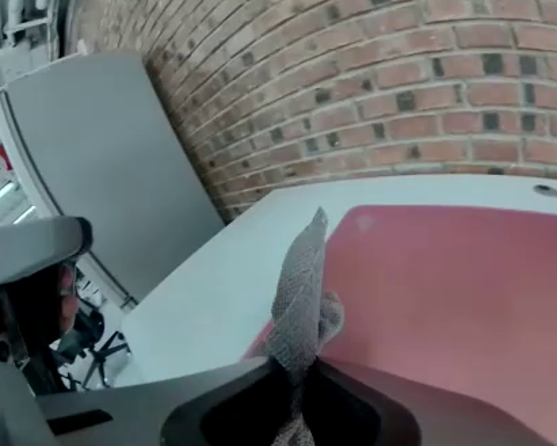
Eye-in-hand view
Give me the range from the camera to the point at [156, 307]. In metres, please. Tell me briefly. Depth: 0.364 m.
How far is the point at [277, 148] from me, looking through this camera (metres)? Tell me briefly. Depth: 0.632 m.
hey which is further back, the point at [381, 170] or the point at [367, 298]
Tell me briefly. The point at [381, 170].
